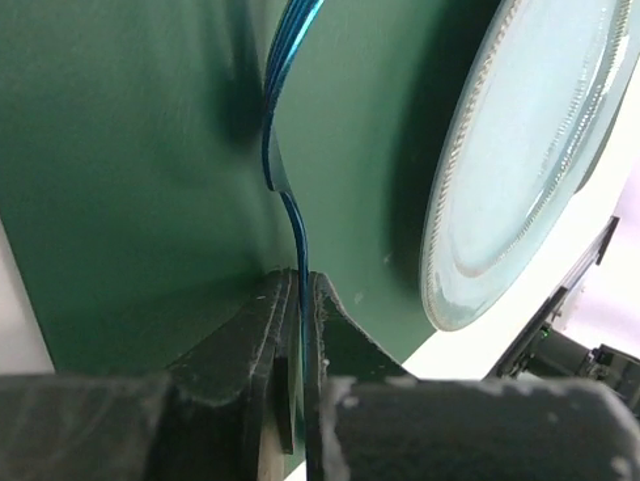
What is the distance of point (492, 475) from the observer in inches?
1.18

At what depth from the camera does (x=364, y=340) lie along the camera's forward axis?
92 mm

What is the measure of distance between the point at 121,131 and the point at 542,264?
0.466m

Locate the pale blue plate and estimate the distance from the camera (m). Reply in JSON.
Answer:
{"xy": [541, 113], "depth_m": 0.249}

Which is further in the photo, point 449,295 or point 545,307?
point 545,307

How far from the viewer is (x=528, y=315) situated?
0.553 m

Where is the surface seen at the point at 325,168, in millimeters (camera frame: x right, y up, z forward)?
(2, 20, 145)

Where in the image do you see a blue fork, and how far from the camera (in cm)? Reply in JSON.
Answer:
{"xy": [292, 47], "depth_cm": 9.9}

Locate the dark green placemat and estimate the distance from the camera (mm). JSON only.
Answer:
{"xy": [96, 100], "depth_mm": 86}

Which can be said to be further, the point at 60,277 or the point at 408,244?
the point at 408,244

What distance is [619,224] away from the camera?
800 millimetres

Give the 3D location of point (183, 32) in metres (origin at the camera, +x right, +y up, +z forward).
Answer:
(-0.025, 0.038, 0.092)

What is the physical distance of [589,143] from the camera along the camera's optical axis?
316 millimetres

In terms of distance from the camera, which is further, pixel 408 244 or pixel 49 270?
pixel 408 244

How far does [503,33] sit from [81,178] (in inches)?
4.66

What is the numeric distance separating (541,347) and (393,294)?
0.463 m

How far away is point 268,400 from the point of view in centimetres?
6.6

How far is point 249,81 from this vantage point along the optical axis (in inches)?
4.29

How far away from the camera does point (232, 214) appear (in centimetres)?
12.5

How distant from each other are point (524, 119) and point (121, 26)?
0.652 feet
